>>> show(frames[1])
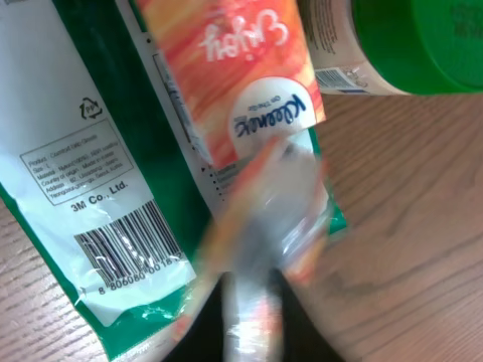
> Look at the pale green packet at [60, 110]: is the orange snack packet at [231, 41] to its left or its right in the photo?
Right
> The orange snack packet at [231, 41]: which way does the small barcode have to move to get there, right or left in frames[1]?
Right
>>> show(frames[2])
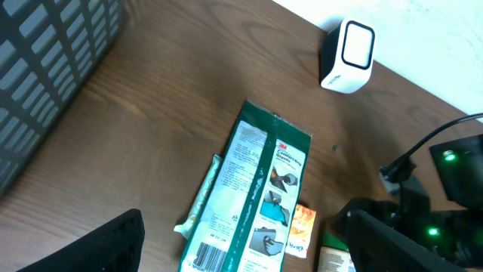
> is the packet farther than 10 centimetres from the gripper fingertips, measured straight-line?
Yes
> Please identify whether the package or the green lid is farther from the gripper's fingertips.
The green lid
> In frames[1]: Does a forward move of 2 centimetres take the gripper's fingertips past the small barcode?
No
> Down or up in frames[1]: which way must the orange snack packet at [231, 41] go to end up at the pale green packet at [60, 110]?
Down
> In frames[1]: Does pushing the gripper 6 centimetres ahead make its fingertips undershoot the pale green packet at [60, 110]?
No
